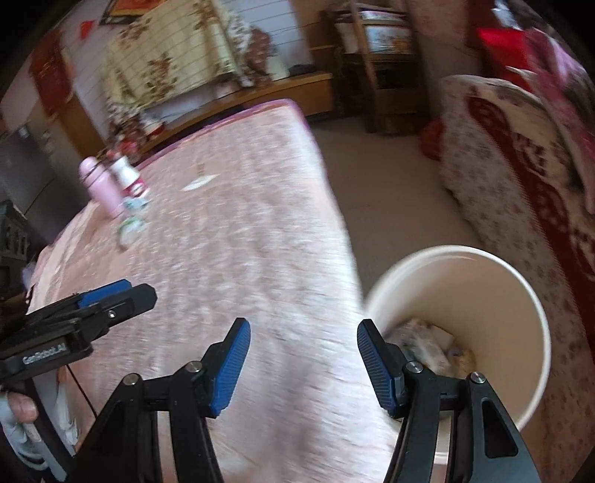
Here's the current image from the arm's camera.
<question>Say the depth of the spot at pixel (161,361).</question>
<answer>Its depth is about 6.7 inches.</answer>
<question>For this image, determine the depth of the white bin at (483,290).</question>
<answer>Somewhere near 10.1 inches.</answer>
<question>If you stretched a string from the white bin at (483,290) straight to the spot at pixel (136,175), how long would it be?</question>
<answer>About 26.9 inches, straight-line.</answer>
